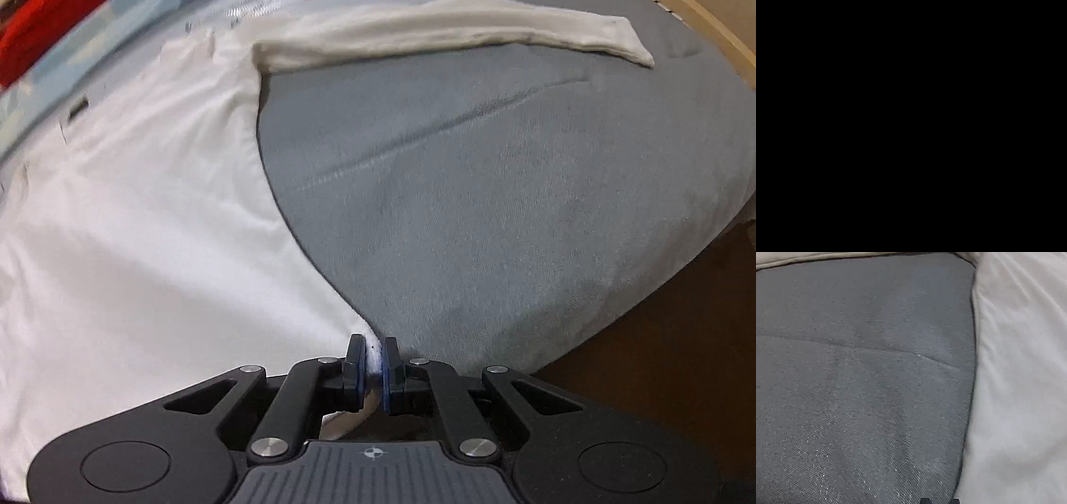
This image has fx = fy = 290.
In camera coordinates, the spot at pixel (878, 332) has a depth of 250 mm.
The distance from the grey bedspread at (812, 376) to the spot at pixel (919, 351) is 89 mm.
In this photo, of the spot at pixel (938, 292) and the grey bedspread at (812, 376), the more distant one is the spot at pixel (938, 292).
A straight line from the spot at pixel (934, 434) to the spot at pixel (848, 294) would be 157 mm long.
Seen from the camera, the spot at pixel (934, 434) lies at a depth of 208 mm.
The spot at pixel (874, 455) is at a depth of 194 mm.
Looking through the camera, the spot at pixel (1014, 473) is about 196 mm away.
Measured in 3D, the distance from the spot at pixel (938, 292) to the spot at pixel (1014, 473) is 187 mm.
